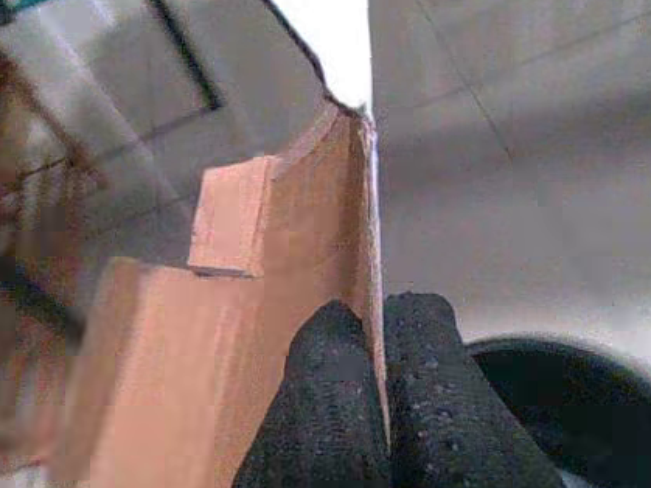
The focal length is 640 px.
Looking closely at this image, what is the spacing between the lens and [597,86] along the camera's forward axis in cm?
91.6

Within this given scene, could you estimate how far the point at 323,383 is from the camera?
0.223 ft

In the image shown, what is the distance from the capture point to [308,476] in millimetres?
59

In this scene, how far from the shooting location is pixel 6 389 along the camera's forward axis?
2.670 feet

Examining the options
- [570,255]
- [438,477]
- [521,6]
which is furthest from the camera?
[521,6]

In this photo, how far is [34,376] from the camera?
2.688ft

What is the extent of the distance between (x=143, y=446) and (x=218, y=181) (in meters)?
0.092

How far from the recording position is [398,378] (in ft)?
0.232

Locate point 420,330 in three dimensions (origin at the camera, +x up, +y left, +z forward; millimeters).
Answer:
(-11, -12, 78)

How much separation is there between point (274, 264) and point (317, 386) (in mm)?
127

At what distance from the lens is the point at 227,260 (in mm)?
206

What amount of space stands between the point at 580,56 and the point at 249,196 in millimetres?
885

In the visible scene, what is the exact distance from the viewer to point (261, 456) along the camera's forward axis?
0.208 ft

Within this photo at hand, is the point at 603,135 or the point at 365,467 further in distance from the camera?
the point at 603,135

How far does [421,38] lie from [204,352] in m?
0.978

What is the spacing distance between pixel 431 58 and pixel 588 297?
0.491m

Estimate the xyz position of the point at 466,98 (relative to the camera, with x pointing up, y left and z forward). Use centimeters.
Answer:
(21.9, -21.3, 96.9)

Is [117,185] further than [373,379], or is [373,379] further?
[117,185]

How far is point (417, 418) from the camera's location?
0.213ft

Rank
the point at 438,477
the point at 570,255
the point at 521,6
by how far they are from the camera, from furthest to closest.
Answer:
the point at 521,6
the point at 570,255
the point at 438,477

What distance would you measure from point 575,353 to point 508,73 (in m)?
0.621

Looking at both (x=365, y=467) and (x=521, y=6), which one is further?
(x=521, y=6)

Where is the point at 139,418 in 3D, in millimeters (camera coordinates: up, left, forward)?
(-58, 62, 205)
